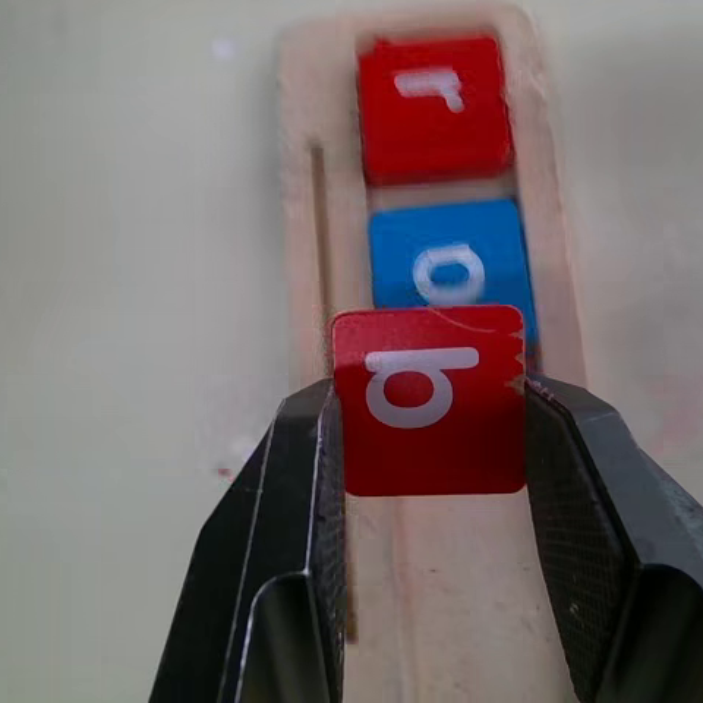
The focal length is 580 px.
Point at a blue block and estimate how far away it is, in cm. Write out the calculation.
Position in the image: (443, 255)
Edges: (372, 284), (528, 270)
Apparent size = √((528 - 372)² + (284 - 270)²) = 157 px
True size ≈ 3.1 cm
Distance from the camera = focal length × true size / apparent size = 580 × 3.1 / 157 = 11.5 cm
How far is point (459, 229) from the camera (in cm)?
11.4
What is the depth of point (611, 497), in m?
0.062
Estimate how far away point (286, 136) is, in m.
0.126
